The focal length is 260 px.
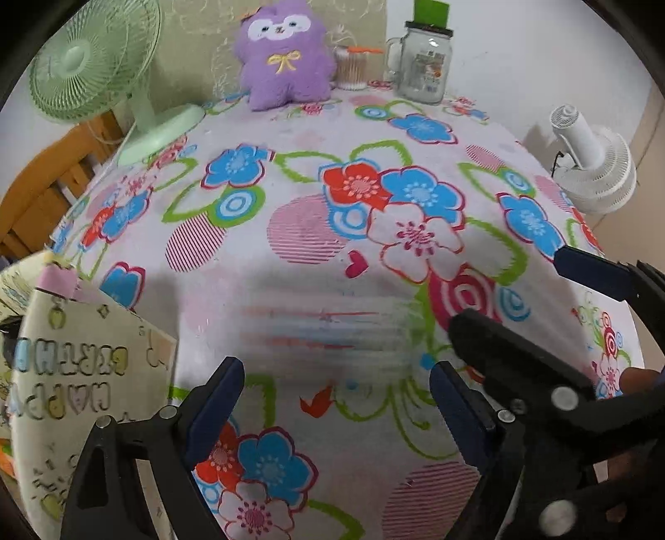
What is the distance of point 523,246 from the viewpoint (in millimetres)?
164

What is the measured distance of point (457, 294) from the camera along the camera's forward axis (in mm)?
145

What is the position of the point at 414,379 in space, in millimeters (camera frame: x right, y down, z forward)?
(41, 46, 122)

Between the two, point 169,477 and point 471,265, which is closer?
point 169,477

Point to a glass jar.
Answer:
(424, 61)

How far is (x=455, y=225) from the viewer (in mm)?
172

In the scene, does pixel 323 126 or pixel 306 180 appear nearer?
pixel 306 180

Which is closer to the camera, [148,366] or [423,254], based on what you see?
[148,366]

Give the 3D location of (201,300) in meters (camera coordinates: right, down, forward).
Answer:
(-0.084, 0.007, 0.146)

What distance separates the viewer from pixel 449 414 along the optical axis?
80 mm

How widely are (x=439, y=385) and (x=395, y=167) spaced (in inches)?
7.43

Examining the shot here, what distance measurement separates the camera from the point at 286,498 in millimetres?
93

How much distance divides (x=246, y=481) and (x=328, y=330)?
9.5 cm

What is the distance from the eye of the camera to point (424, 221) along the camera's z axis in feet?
0.569

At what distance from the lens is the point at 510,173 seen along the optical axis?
215 millimetres

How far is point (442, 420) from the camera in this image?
0.363 ft

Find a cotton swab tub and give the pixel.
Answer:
[352,69]

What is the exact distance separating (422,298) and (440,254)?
38mm

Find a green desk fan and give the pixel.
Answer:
(95,61)

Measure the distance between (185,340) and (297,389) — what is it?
0.245 ft
